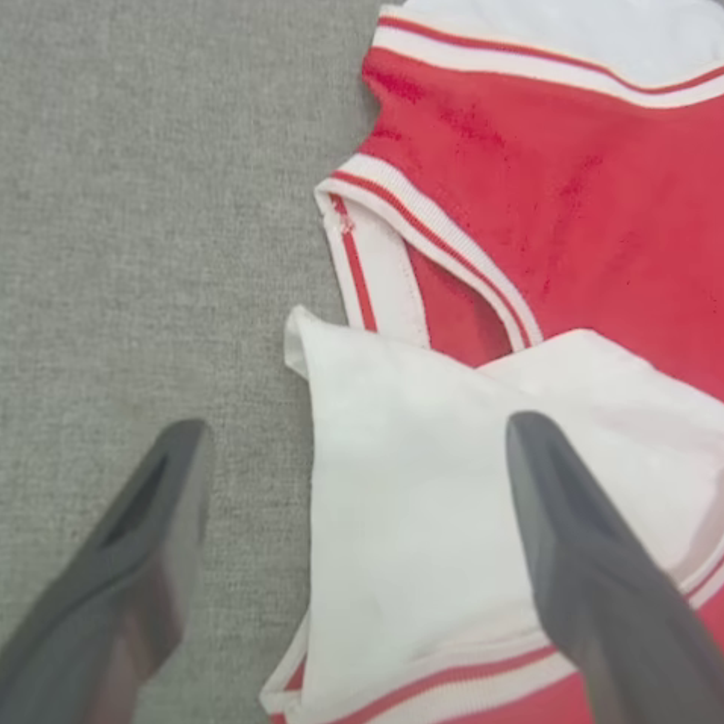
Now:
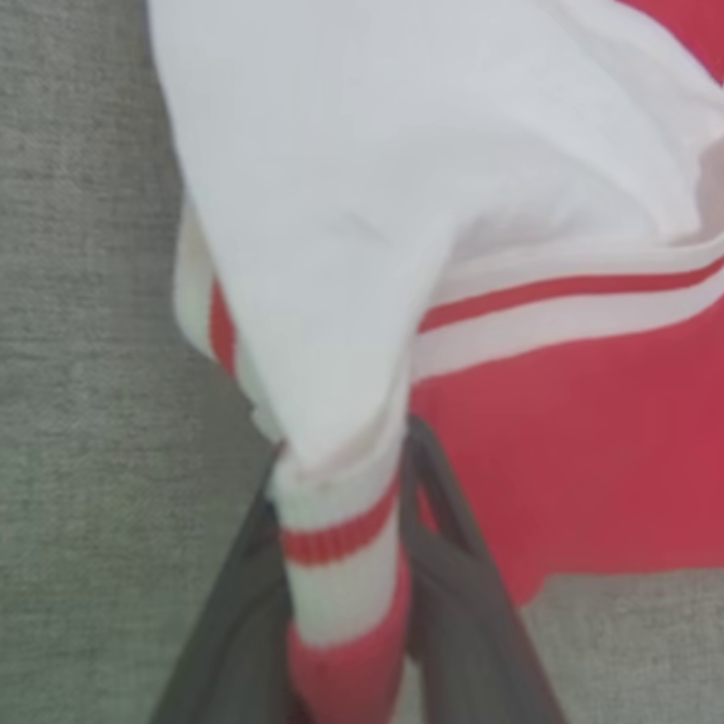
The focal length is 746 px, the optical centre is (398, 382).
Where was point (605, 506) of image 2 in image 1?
hidden
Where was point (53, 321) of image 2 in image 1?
[292, 601]
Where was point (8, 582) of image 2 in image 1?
out of view
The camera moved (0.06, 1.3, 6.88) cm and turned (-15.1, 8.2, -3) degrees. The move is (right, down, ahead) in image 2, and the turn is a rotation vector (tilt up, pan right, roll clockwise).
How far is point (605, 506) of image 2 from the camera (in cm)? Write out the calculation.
Same point in image 1: hidden, so can't triangulate
Depth: about 15.2 cm
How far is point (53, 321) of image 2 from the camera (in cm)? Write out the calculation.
Same point in image 1: (292, 601)
Lens distortion: small
With the camera's turn undone = (292, 601) rotated by (15.1, -8.2, 3) degrees = (180, 393)
Parallax in x = 180 - 53 = 127 px
Pixels from centre = 180 - 398 = -218 px
Depth = (focal length * move right - pixels from centre * move ahead) / parallax = (746 * 0.06 - (-218) * 6.88) / 127 = (44.76 - (-1499.84)) / 127 = 1544.6 / 127 = 12.2 cm
